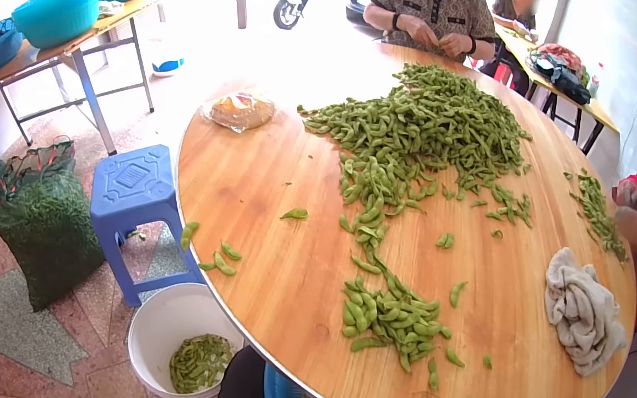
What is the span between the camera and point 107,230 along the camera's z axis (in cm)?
86.1

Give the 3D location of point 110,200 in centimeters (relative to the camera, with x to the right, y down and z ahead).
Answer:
(-60.2, -1.1, 85.6)

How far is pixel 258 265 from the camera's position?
1.488 ft

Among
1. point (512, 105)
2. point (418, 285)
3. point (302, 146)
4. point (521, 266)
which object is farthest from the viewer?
point (512, 105)

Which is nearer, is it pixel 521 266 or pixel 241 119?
pixel 521 266

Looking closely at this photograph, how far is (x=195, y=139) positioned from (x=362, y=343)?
18.84 inches

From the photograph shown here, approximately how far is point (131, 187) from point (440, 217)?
2.745 feet

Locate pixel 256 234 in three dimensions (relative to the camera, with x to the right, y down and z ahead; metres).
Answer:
(-0.091, 0.052, 0.488)

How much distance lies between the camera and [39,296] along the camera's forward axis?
96.6 cm

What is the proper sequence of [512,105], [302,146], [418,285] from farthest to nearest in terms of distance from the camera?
[512,105] → [302,146] → [418,285]

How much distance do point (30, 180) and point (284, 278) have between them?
3.643 ft

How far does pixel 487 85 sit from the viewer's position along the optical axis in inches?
39.52

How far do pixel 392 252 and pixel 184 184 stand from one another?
1.169 ft

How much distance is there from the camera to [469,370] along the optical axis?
384 millimetres

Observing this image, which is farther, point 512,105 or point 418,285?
point 512,105

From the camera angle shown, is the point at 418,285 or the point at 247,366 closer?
the point at 418,285

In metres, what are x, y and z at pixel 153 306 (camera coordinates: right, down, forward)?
(-0.465, 0.298, 0.840)

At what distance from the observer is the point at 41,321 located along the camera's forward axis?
0.970m

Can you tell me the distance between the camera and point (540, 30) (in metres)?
1.933

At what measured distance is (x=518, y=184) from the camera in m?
0.674

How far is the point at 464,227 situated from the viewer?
553 millimetres

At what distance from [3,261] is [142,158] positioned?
1.093 meters

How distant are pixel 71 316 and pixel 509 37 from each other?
9.003 feet
